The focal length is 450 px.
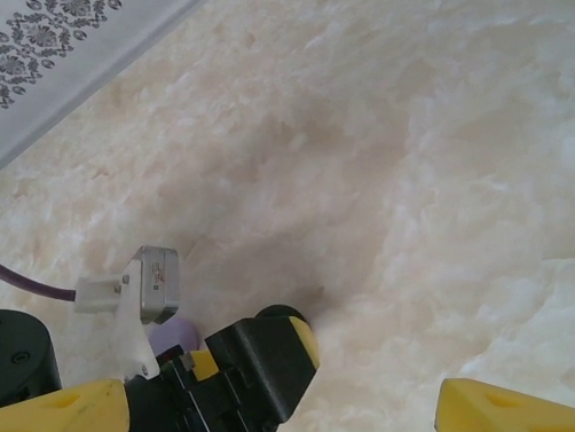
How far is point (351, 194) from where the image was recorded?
13.84 inches

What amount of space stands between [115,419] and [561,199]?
0.285m

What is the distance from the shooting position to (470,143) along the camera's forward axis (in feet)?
1.036

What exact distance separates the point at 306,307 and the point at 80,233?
30.1cm

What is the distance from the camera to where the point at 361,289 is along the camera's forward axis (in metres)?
0.329

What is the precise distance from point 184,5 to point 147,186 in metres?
0.215

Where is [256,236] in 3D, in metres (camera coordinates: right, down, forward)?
(-0.027, 0.018, 0.386)

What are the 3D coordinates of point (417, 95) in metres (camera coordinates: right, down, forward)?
(0.098, -0.091, 0.344)

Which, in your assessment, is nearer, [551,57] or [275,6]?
[551,57]

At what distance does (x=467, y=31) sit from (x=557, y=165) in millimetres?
122

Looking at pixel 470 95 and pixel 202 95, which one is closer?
pixel 470 95

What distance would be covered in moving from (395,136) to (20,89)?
1.597 ft

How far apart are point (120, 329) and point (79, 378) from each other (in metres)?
0.248

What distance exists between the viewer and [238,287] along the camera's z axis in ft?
1.253

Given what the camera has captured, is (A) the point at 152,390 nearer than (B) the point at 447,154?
Yes

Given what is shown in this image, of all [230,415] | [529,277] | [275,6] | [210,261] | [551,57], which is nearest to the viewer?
[230,415]

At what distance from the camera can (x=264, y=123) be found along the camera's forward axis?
16.18 inches

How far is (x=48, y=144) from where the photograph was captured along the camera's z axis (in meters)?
0.581

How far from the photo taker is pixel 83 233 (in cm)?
50.4

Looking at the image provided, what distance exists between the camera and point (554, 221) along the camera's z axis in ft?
0.914

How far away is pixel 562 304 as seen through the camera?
0.266m

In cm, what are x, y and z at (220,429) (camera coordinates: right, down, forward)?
(-3.3, 10.4, 21.6)

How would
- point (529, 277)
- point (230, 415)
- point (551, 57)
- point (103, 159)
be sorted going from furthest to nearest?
point (103, 159) > point (551, 57) > point (529, 277) > point (230, 415)
